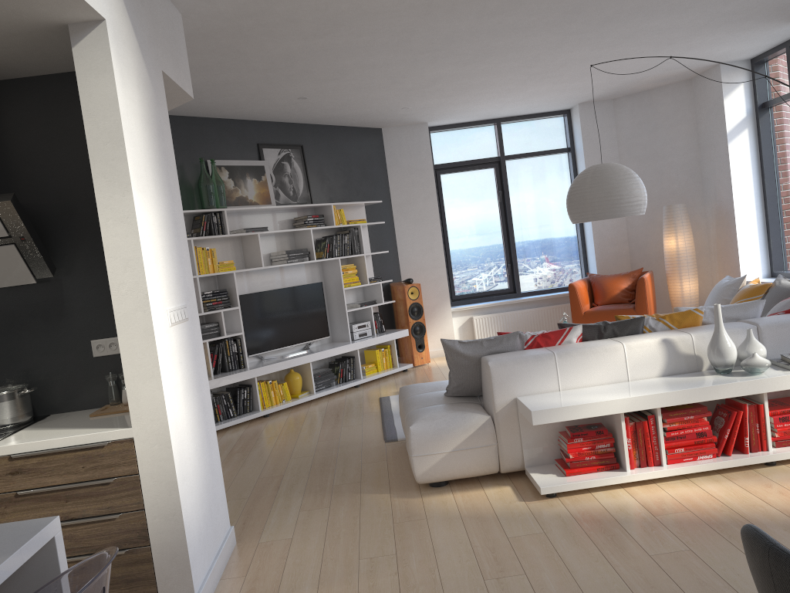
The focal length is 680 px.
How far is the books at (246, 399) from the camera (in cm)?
668.2
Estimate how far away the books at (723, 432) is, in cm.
384.9
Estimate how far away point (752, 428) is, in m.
3.840
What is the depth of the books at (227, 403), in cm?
650.7
